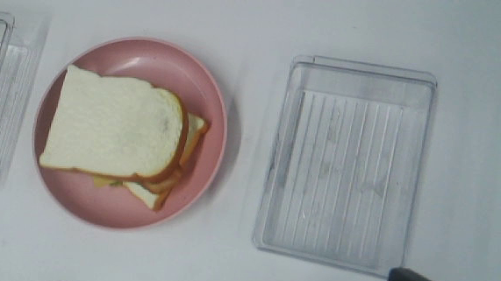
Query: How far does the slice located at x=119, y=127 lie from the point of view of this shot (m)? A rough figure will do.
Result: about 0.42 m
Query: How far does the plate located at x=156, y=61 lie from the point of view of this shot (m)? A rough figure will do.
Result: about 0.47 m
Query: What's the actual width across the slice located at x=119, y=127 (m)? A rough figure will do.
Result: about 0.13 m
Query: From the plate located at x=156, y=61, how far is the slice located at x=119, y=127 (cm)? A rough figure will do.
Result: about 10 cm
